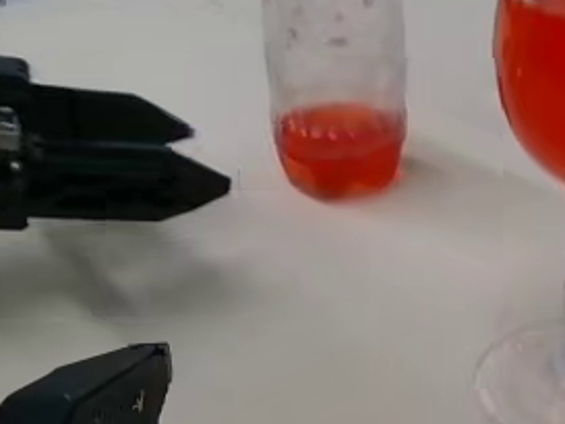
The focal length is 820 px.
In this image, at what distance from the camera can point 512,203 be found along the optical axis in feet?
1.226

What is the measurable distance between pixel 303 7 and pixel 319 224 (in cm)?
9.5

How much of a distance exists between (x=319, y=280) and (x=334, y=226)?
42 mm

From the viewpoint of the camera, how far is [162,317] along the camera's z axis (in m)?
0.321

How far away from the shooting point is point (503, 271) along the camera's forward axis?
32.9cm

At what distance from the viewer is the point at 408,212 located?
1.234 ft

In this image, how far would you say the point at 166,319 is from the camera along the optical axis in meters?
0.320

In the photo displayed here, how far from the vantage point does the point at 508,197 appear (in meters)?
0.379

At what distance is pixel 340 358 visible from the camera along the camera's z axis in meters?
0.292

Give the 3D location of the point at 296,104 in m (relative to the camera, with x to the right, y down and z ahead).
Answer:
(0.007, -0.047, 0.371)

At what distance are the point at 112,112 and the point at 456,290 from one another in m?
0.168

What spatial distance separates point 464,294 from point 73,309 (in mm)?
156

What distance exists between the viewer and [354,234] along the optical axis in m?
0.362

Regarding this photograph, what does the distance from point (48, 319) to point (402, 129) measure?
183 millimetres

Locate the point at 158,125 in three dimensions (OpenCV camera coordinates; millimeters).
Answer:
(-55, -38, 380)

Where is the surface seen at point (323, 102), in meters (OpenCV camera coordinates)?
(0.019, -0.048, 0.366)

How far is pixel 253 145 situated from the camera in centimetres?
44.2

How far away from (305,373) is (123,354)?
19.7cm
